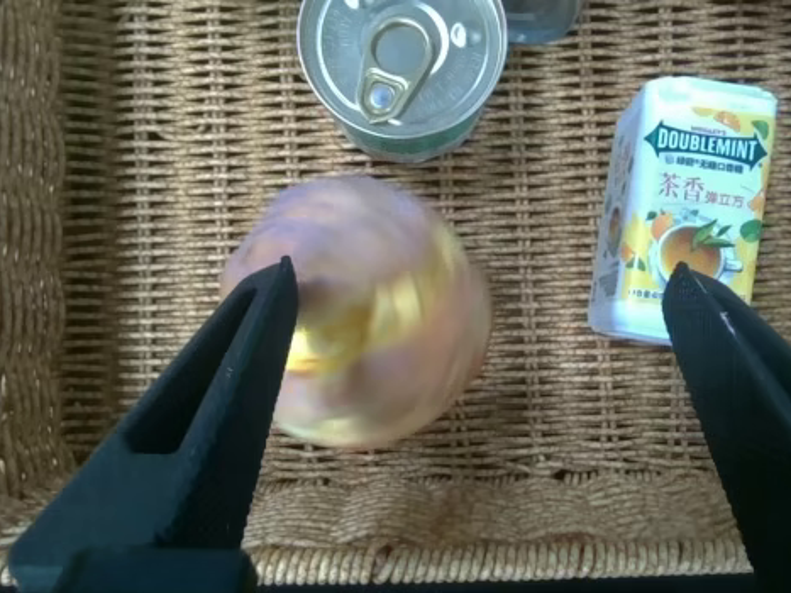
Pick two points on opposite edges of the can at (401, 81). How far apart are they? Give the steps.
True span: about 5.8 cm
Edge pixels: (310, 81), (495, 81)
Apparent span = 495 - 310 = 185 px
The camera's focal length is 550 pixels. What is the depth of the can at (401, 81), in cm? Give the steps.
Depth = focal length * true span / apparent span = 550 * 5.8 / 185 = 17.2 cm
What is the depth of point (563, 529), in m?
0.159
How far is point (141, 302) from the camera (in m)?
0.208
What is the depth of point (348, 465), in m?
0.208
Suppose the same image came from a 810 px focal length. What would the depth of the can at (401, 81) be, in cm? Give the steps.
Depth = focal length * true span / apparent span = 810 * 5.8 / 185 = 25.4 cm
